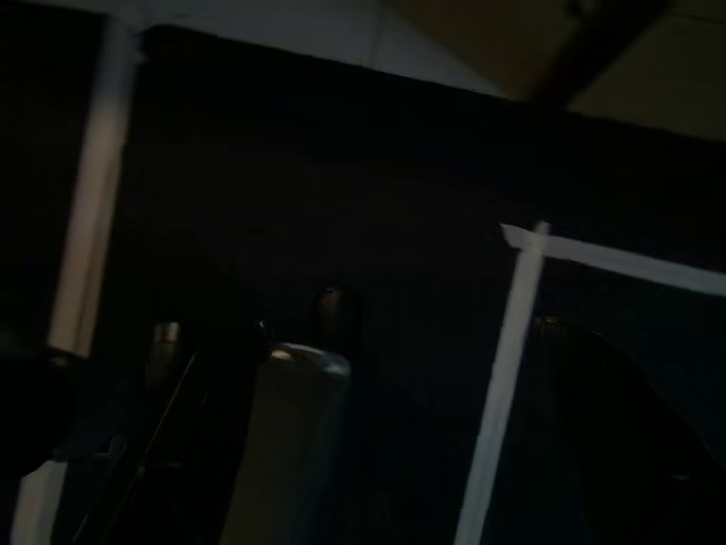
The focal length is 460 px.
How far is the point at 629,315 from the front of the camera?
67.6 centimetres

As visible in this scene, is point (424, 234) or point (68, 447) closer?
point (68, 447)

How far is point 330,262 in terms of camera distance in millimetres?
684

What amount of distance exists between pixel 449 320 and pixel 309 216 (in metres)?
0.262

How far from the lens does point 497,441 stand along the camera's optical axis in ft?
2.216

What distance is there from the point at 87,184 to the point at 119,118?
4.42 inches

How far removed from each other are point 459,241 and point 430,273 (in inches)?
2.55

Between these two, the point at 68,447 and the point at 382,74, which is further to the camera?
the point at 382,74

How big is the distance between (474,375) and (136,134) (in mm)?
630

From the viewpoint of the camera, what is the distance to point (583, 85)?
60.1cm

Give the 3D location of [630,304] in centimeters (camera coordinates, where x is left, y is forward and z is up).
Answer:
(-39.7, 67.6, -5.7)

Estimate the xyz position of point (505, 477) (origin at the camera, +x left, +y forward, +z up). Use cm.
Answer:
(-21.0, 67.5, -31.3)

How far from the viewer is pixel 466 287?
2.227ft

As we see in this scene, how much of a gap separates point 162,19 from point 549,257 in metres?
0.696

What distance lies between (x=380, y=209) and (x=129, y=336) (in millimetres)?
427

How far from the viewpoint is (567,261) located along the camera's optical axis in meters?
0.679

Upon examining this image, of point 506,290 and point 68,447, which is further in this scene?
point 506,290

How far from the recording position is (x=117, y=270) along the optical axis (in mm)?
692

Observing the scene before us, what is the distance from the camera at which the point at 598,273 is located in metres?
0.678

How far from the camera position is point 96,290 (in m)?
0.691

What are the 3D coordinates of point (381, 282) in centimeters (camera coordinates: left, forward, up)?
(-2.7, 68.1, -2.3)
